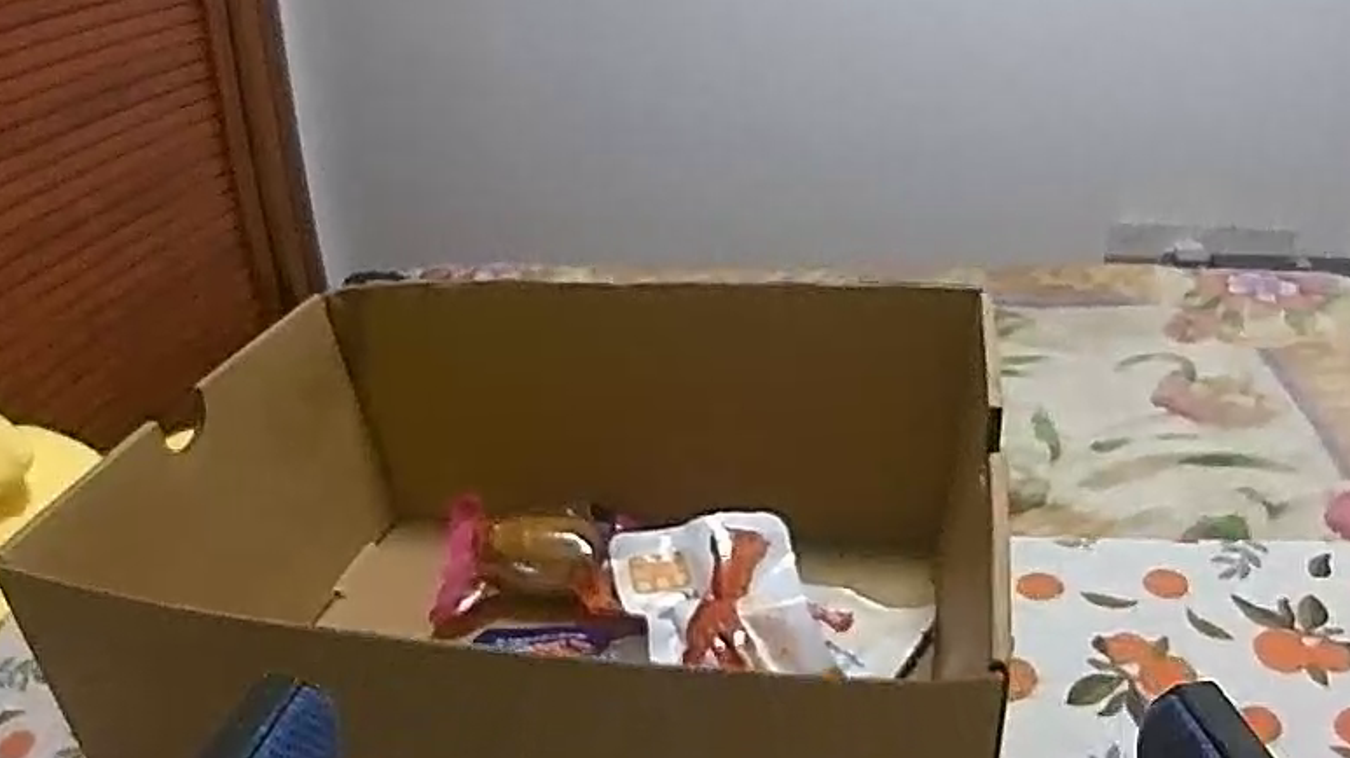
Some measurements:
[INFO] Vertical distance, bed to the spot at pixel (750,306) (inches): 4.4
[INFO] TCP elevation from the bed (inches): 7.6
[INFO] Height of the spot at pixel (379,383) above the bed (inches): 2.9
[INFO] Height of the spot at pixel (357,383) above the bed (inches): 2.9
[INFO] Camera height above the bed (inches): 11.2
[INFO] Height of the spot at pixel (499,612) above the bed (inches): 0.0
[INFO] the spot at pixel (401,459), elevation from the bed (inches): 1.3
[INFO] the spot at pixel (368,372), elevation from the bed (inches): 3.1
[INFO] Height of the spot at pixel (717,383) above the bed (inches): 3.0
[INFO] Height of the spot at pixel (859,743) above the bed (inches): 4.0
